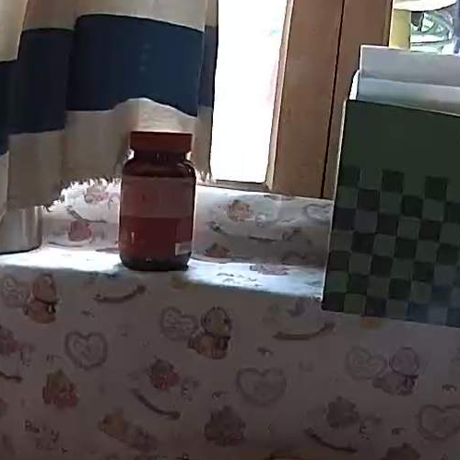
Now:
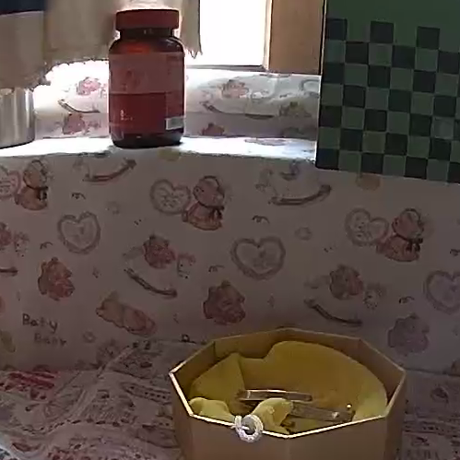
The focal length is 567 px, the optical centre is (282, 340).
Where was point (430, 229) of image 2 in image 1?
[425, 366]
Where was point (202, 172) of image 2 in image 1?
[210, 303]
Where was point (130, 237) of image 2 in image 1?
[137, 358]
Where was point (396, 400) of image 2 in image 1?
out of view
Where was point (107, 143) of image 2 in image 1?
[115, 260]
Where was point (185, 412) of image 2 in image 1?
out of view
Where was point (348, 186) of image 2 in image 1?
[350, 325]
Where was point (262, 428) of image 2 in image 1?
out of view
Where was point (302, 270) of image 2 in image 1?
[302, 400]
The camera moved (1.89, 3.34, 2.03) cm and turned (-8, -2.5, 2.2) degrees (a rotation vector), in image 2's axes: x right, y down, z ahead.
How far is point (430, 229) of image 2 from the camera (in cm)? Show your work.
Same point in image 1: (425, 366)
Lens distortion: too large to triangulate
Depth ~ 36.1 cm
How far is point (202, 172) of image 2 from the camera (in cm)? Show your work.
Same point in image 1: (210, 303)
Lens distortion: too large to triangulate
Depth ~ 36.4 cm
